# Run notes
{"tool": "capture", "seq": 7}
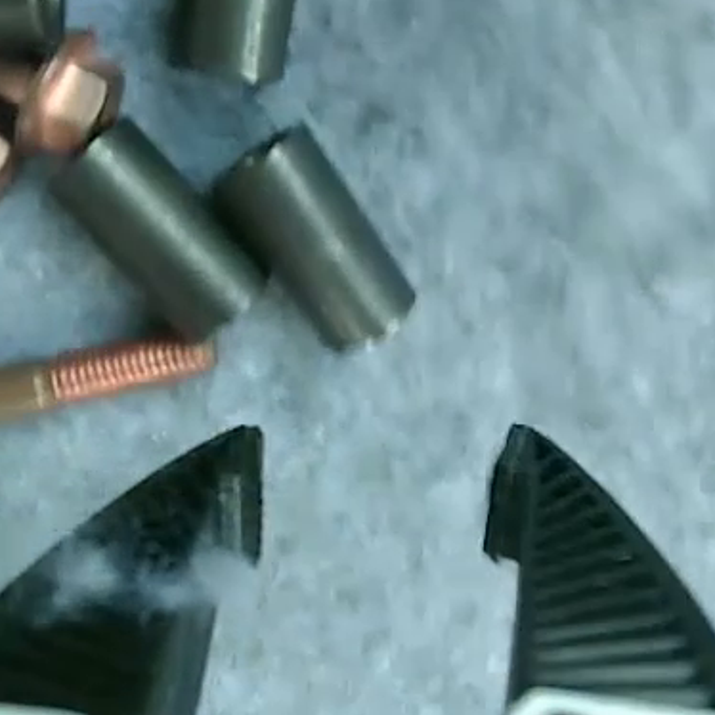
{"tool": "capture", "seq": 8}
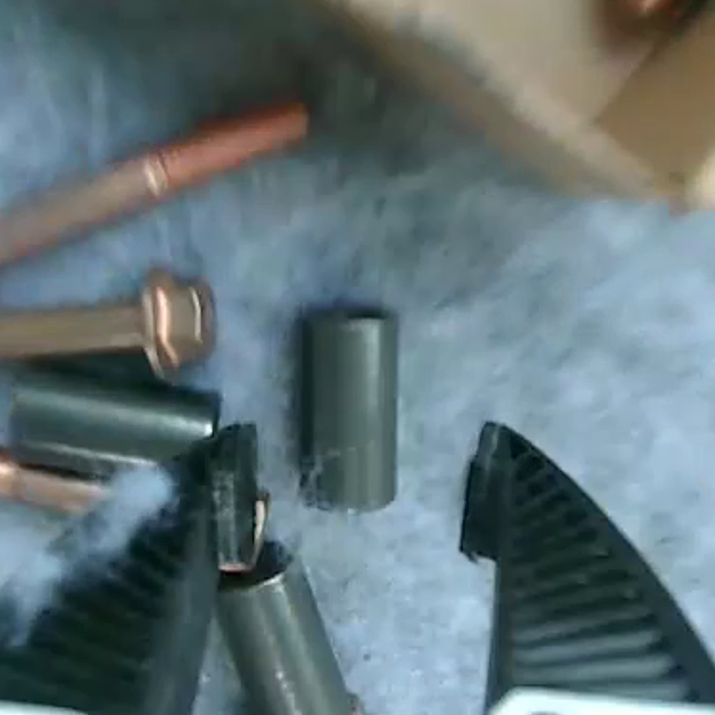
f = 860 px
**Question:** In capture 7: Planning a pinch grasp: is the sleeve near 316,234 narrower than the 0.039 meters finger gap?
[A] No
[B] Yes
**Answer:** [B]

